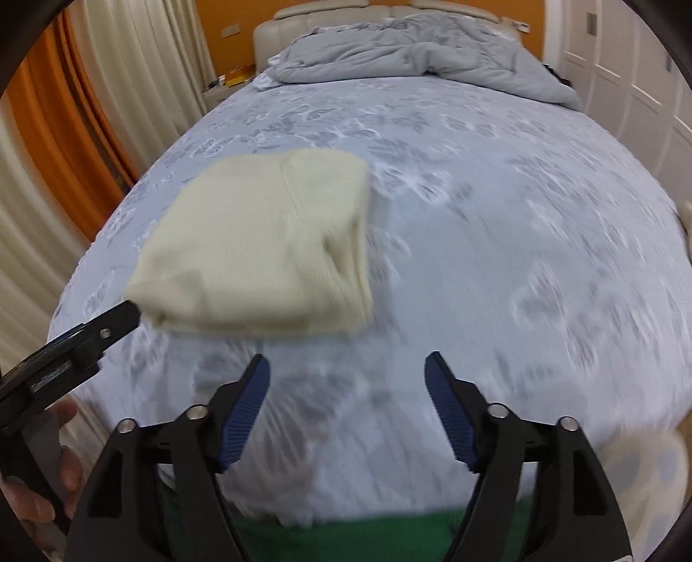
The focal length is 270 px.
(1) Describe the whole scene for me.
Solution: This is a bedroom seen from the foot of a bed, with black gripper jaws in the foreground and part of a hand at the left edge. A folded cream knit lies on the patterned sheet, and a grey cover is bunched up near the headboard. Cream and orange curtains hang on the left, and pale cupboard doors stand on the right.
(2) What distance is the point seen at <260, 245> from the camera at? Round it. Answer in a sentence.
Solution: From the viewpoint of this photo, the point seen at <260, 245> is 22 cm away.
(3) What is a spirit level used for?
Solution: It is used to check whether a surface is perfectly horizontal or vertical.
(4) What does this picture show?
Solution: A two-jawed gripper is held over a bed with a pale floral sheet, on which a folded cream knitted item is lying.
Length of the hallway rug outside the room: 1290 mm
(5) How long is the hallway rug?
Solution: 1290 mm
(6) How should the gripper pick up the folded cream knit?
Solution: Gently pinch a thick folded edge, then lift slowly.
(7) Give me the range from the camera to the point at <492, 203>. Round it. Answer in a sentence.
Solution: The camera sees the point at <492, 203> at a depth of 31 cm.
